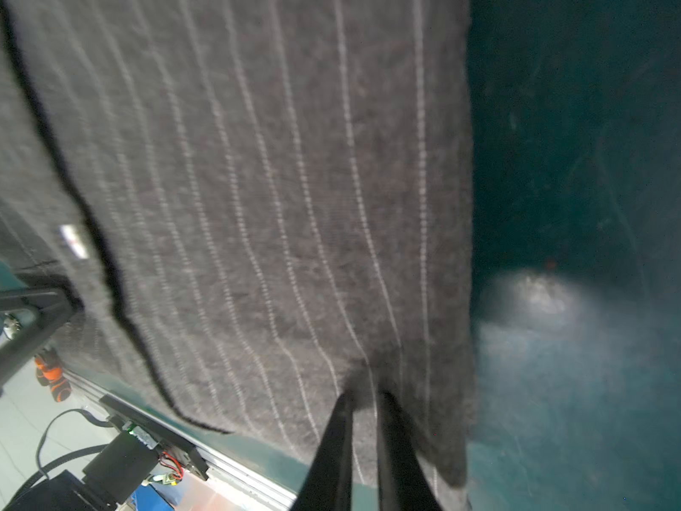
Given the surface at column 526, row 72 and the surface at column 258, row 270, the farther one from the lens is the surface at column 258, row 270.
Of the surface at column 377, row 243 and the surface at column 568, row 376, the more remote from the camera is the surface at column 568, row 376.
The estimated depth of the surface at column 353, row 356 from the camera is 8cm.
